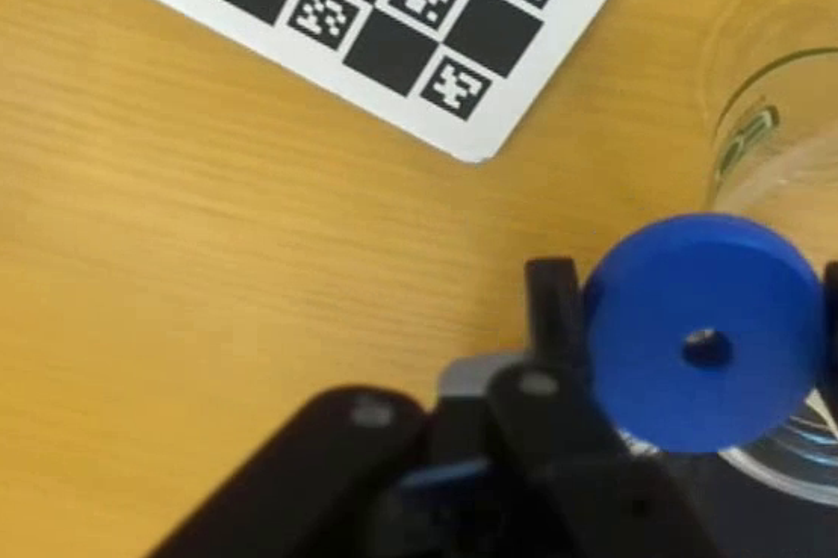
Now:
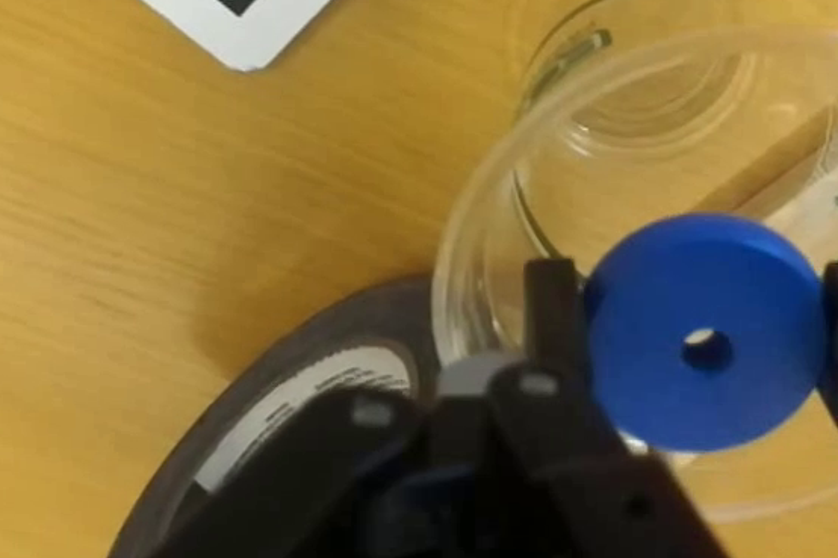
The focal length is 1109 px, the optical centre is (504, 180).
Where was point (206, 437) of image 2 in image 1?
hidden
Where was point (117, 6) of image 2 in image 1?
[368, 128]
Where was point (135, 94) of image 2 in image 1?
[393, 193]
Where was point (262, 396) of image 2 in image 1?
hidden
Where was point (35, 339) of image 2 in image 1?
hidden
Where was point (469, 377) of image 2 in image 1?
on the gripper
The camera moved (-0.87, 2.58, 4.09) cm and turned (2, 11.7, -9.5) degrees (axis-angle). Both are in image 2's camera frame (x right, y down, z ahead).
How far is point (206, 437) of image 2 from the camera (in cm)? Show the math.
Match in image 1: hidden, so can't triangulate
Depth by eye ~ 29.2 cm
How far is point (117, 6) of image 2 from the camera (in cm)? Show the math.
Match in image 1: (368, 128)
Lens distortion: small
Without the rotation = (368, 128) rotated by (-2, -11.7, 9.5) degrees = (138, 123)
Disparity in y = 123 - 6 = 117 px
Pixels from centre = 123 - 180 = -57 px
Depth = (focal length * move down - pixels from centre * move ahead) / disparity = (1109 * 2.58 - (-57) * 4.09) / 117 = (2861.22 - (-233.13)) / 117 = 3094.35 / 117 = 26.4 cm
